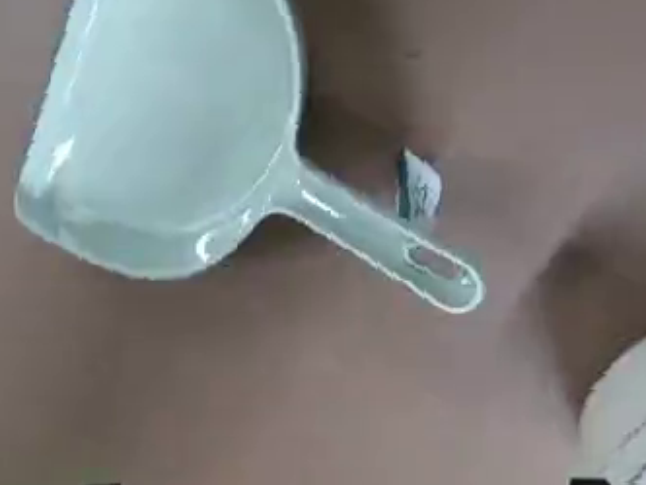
(1) How far from the camera would you say the dustpan located at (168, 111) is? Measure in millimeters. Digits only.
Solution: 484
(2) Camera distance of point (185, 450)? Measure in millimeters. Digits only.
Solution: 579
(3) Point (421, 94) or point (84, 297), which one's closer?
Solution: point (421, 94)
(4) Can you measure point (506, 390) to the dustpan located at (168, 111)? Measure in millimeters. Digits only.
Solution: 290
(5) What is the true 3D distance from point (421, 94) to point (388, 193)? Measure in millimeters. Digits only.
Solution: 67
(6) I'd like the distance from the camera to point (170, 145). Measure in millimeters. Digits only.
Solution: 491
(7) Give me the range from the camera to point (388, 193). Measure in millimeters. Digits only.
Solution: 476
